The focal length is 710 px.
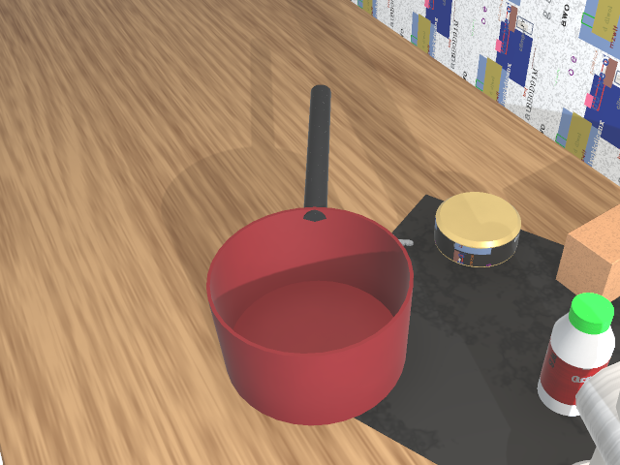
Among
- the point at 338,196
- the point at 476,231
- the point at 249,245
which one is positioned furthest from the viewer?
the point at 338,196

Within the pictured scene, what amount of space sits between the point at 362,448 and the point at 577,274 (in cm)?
26.4

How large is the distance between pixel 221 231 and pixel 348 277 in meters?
0.164

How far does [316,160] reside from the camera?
2.227ft

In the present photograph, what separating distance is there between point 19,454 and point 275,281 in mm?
268

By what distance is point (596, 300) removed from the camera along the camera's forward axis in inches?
20.76

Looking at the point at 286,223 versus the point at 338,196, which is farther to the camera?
the point at 338,196

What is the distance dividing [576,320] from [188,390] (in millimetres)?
326

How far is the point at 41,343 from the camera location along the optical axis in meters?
0.666

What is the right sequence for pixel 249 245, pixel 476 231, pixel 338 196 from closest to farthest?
pixel 249 245
pixel 476 231
pixel 338 196

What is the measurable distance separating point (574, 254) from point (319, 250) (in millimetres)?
237

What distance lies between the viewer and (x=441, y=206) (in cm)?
72.7

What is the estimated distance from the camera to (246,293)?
0.667 meters

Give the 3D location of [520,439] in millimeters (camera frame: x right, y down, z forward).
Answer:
(168, 165, 565)

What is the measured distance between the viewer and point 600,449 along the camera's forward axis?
421mm

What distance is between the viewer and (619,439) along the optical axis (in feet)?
1.313

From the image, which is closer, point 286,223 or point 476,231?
point 286,223

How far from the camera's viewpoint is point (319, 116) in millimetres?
714

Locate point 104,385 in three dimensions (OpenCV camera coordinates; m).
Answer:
(-0.182, 0.135, 0.627)

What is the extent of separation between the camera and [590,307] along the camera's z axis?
523 mm

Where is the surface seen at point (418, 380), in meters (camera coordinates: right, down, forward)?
(0.094, 0.128, 0.612)

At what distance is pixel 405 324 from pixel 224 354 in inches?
6.01
